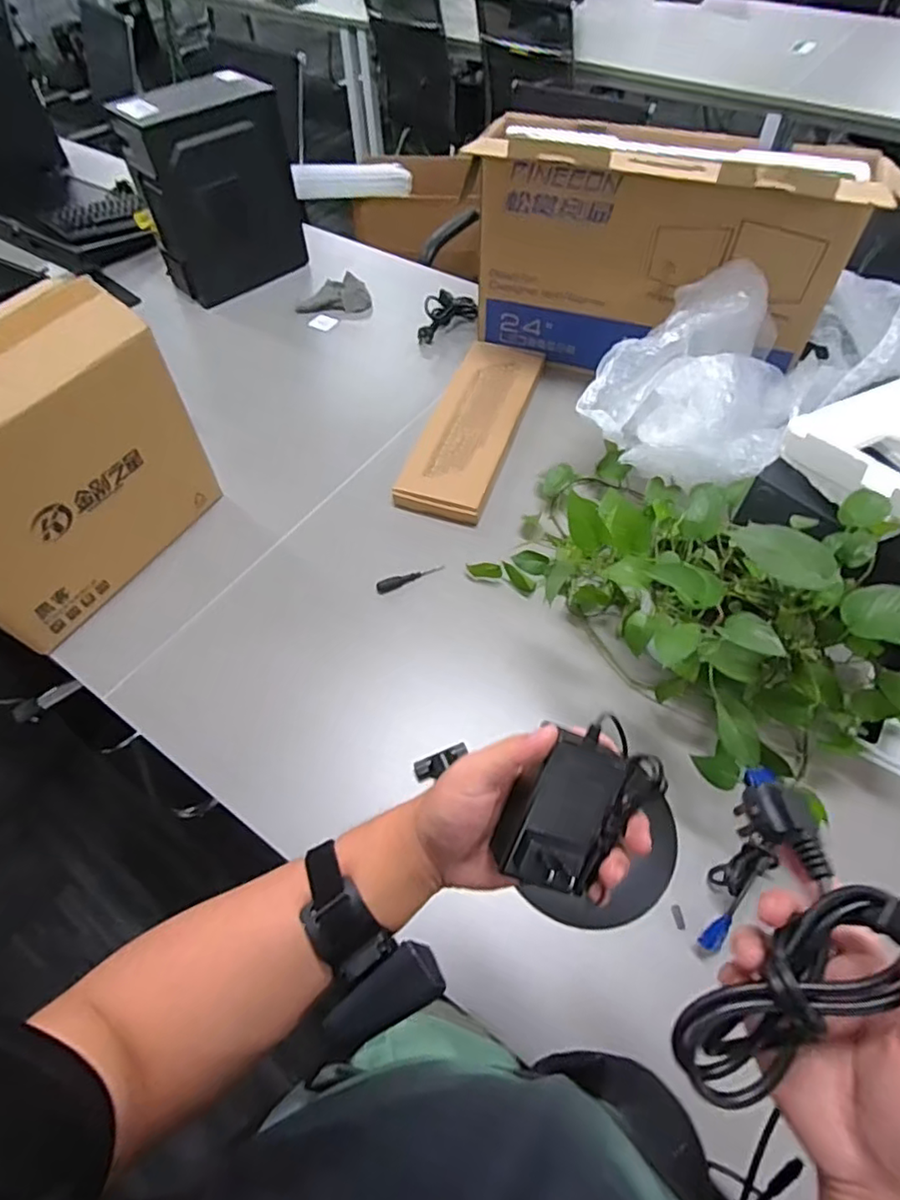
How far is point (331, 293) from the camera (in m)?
1.385
